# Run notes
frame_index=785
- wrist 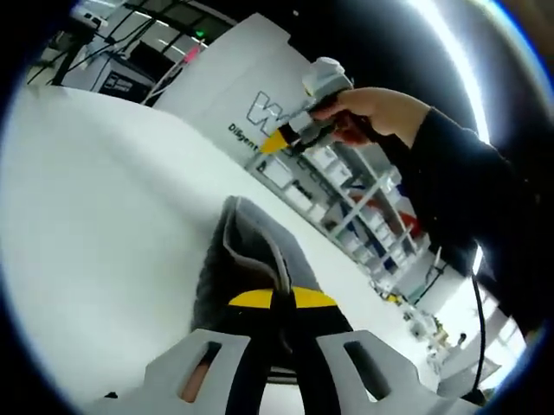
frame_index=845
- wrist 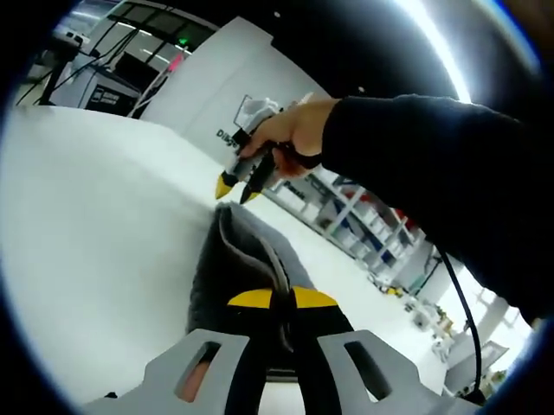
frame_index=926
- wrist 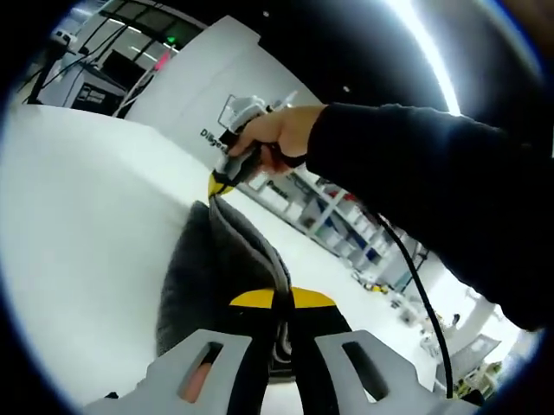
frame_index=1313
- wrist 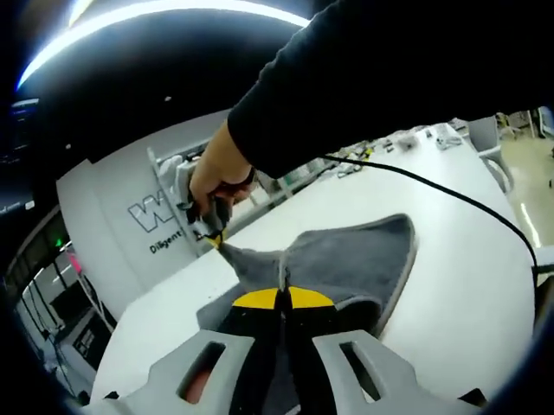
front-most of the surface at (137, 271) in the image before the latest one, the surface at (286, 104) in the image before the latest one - The surface at (137, 271) in the image before the latest one.
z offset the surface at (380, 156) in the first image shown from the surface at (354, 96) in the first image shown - 2.8 m.
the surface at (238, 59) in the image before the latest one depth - 2.0 m.
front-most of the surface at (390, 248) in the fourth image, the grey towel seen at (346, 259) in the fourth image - The surface at (390, 248) in the fourth image.
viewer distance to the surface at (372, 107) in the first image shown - 0.2 m.
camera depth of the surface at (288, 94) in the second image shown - 2.5 m.
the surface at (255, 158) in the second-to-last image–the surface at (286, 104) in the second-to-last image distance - 2.0 m.
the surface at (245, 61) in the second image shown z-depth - 2.1 m.
